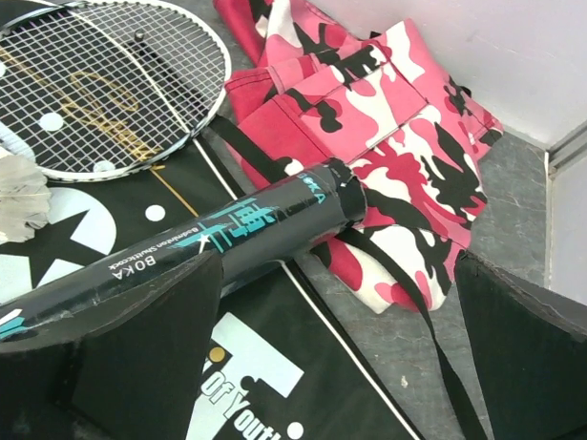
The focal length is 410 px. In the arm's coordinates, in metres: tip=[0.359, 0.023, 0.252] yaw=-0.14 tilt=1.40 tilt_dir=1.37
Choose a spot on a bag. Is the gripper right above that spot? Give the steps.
Bag: at (255, 364)
Going straight down, the gripper lands at: (254, 359)
Error right in the picture ≈ 0.001 m
Error up in the picture ≈ -0.004 m
Picture right, in the arm's axes = (cos(yaw), sin(yaw)) = (cos(-0.14), sin(-0.14)) = (0.990, -0.140)
Picture up, in the arm's axes = (-sin(yaw), cos(yaw)) = (0.140, 0.990)
Move = error right * picture right + error up * picture up = 0.001 * (0.990, -0.140) + (-0.004) * (0.140, 0.990) = (0.000, -0.004) m
Target = tip + move = (0.359, 0.023) + (0.000, -0.004) = (0.359, 0.019) m
Distance to move = sqrt(0.000^2 + (-0.004)^2) = 0.004 m
Lined up (within 0.02 m)? 0.004 < 0.02, so yes
